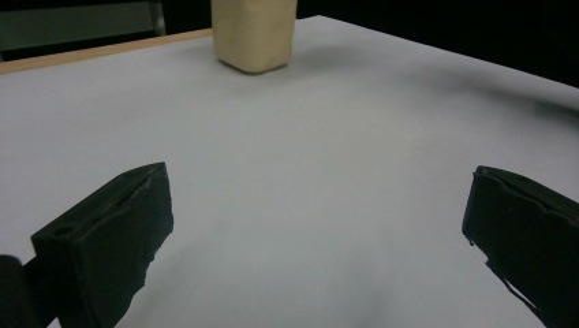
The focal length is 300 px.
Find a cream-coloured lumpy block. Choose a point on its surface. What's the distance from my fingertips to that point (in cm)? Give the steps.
Where the fingertips would meet: at (314, 183), depth ≈ 11.4 cm
Cream-coloured lumpy block: at (254, 23), depth ≈ 32.9 cm
Ahead = object depth − fingertip depth = 32.9 − 11.4 = 21.5 cm
Right of the fingertips ≈ -4.8 cm
Down from the fingertips ≈ -16.4 cm
Straight-line distance = √(ahead² + right² + down²) = √(21.5² + (-4.8)² + (-16.4)²) = 27.5 cm
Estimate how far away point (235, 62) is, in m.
0.367
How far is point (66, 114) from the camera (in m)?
0.264
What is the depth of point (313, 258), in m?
0.172
